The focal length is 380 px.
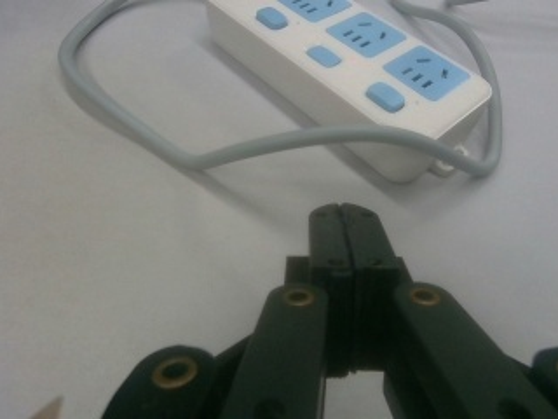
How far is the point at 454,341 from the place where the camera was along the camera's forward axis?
0.186ft

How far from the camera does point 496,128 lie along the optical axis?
19.7cm

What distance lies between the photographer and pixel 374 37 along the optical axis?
0.669ft

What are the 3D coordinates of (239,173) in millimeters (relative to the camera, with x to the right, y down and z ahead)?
(-19, -18, 188)

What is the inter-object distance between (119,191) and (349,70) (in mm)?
126

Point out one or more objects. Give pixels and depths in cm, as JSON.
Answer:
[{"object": "strip", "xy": [347, 60], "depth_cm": 19.3}]

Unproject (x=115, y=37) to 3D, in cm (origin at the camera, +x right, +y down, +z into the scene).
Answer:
(-10.4, -11.0, 25.0)

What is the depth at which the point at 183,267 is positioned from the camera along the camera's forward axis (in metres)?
0.160

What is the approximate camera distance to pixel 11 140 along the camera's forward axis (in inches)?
7.85

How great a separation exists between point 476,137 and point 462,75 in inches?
1.39

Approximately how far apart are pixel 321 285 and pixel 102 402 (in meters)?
0.101

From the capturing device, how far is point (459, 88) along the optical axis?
0.182 m

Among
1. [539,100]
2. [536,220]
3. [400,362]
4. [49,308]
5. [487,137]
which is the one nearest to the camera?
[400,362]

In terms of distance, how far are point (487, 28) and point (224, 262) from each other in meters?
0.256

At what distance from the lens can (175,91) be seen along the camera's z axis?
221mm

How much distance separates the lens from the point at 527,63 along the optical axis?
244 millimetres

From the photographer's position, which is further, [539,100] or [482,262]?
[539,100]

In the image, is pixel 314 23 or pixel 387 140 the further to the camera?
pixel 314 23
